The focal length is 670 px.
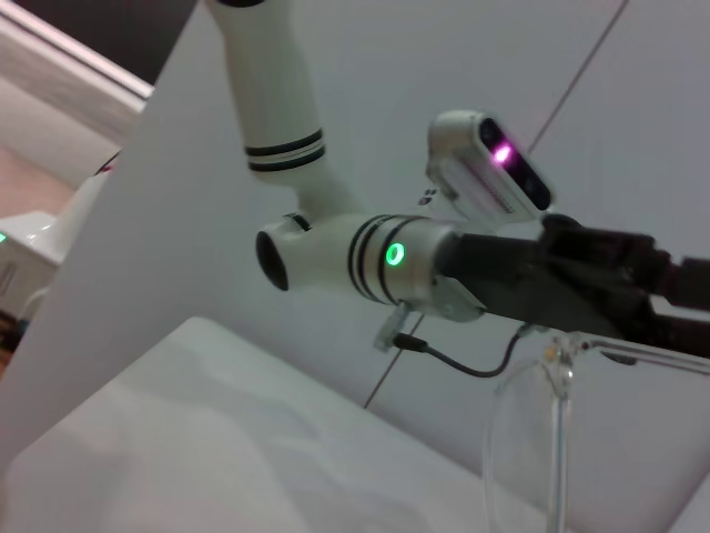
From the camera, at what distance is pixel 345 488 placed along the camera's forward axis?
1.847ft

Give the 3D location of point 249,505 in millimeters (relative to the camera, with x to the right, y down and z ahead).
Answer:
(-77, 160, 456)

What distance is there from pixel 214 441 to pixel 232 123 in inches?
14.58

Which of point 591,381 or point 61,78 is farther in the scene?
point 61,78

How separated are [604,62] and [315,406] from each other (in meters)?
0.461

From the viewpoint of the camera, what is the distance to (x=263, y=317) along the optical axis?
778mm

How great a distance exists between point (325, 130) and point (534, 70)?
0.227 meters

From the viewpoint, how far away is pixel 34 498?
35.2 centimetres

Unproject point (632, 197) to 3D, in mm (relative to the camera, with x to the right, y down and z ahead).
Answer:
(289, -76, 724)

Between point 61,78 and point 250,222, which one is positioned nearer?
point 250,222

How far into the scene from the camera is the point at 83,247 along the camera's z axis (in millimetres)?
783

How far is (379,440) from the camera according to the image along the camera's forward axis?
2.345 ft

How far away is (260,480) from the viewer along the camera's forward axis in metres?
0.497

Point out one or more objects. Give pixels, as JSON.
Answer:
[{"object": "clear glasses", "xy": [531, 445]}]

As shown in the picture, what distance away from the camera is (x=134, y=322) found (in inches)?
31.18

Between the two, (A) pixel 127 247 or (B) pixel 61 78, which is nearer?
(A) pixel 127 247

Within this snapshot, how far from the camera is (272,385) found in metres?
0.675

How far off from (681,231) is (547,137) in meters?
0.178
